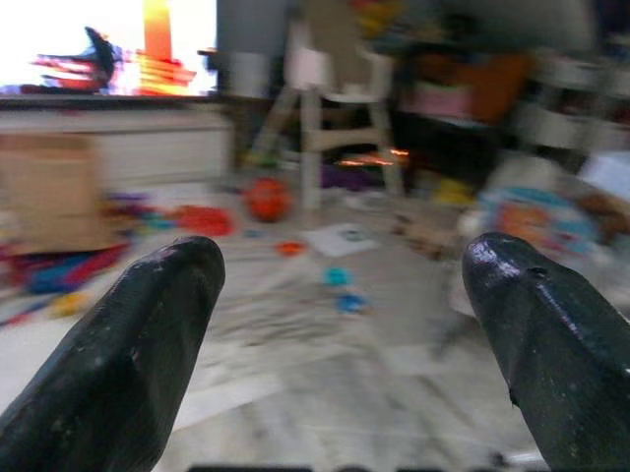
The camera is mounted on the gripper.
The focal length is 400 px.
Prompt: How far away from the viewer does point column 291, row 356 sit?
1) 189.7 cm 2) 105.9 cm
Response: 2

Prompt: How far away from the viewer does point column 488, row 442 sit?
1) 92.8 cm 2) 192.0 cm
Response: 1

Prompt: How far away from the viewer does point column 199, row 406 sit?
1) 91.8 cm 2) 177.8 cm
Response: 1

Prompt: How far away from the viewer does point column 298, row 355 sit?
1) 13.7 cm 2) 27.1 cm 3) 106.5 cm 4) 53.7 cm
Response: 3

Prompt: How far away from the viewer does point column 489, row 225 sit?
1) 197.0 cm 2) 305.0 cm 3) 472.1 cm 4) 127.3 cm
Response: 4

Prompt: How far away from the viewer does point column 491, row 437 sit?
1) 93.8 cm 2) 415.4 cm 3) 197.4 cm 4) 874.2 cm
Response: 1

